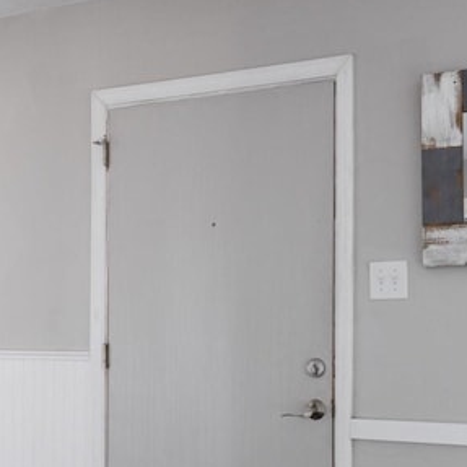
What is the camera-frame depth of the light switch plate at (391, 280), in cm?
236.3
